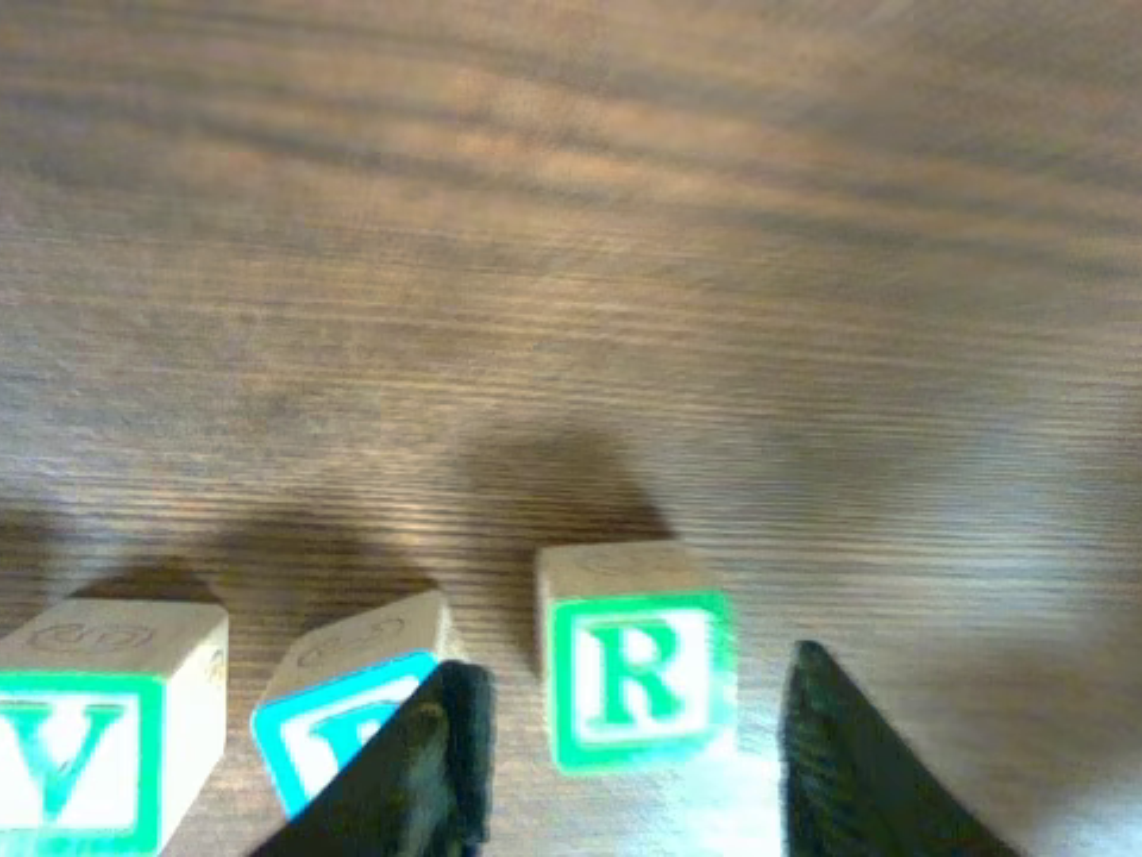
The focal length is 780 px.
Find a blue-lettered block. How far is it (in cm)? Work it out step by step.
Position in the image: (362, 662)
Edges: (264, 760), (436, 591)
Apparent size = √((436 − 264)² + (760 − 591)²) = 241 px
True size ≈ 4.0 cm
Depth = focal length × true size / apparent size = 780 × 4.0 / 241 = 12.9 cm
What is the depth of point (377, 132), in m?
0.14
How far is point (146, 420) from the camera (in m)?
0.14
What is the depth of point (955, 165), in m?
0.16
